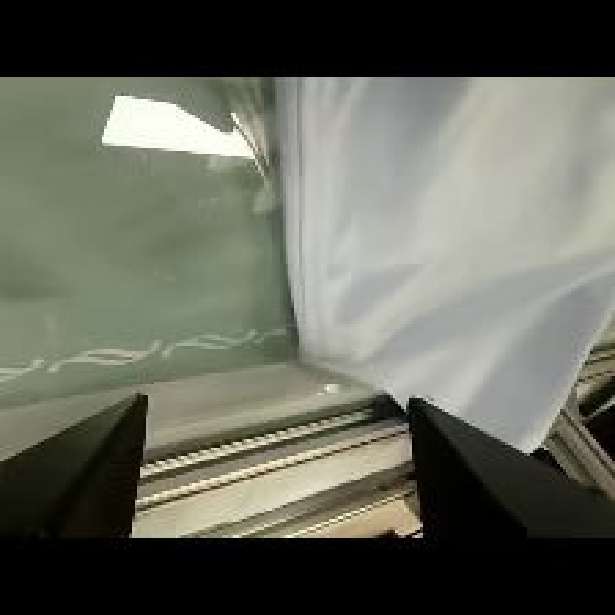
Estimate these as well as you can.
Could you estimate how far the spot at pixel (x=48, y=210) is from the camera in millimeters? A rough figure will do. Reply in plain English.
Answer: The camera sees the spot at pixel (x=48, y=210) at a depth of 158 mm.
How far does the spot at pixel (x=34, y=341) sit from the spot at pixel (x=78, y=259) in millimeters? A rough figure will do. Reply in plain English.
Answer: The spot at pixel (x=78, y=259) and the spot at pixel (x=34, y=341) sit about 33 mm from each other.
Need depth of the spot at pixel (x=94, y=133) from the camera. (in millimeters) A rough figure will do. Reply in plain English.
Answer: Along the camera's viewing axis, the spot at pixel (x=94, y=133) is 149 mm out.
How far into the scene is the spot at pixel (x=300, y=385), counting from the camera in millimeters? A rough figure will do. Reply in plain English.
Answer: Measured from the camera, the spot at pixel (x=300, y=385) is 293 mm away.
